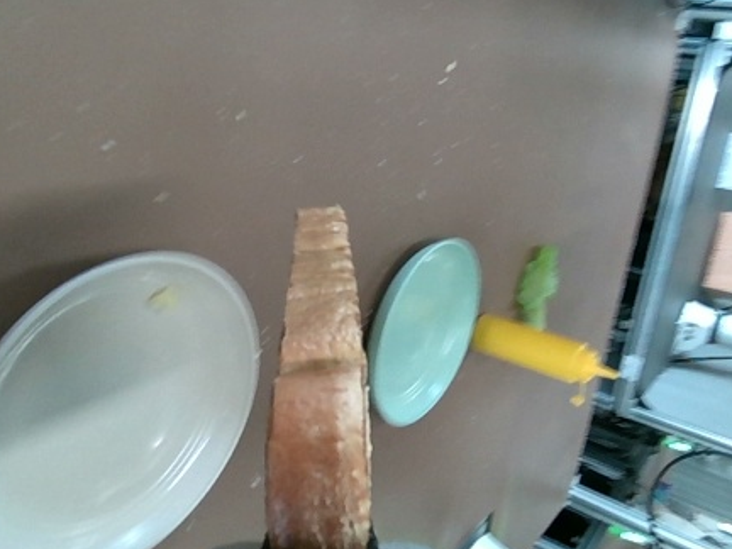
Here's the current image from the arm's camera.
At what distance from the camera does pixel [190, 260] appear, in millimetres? 387
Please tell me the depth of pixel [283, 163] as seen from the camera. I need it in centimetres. 46.6
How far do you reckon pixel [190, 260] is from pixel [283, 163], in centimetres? 11.5
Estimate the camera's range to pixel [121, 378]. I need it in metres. 0.388
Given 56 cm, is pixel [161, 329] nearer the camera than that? Yes.
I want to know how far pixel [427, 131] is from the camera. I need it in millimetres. 618
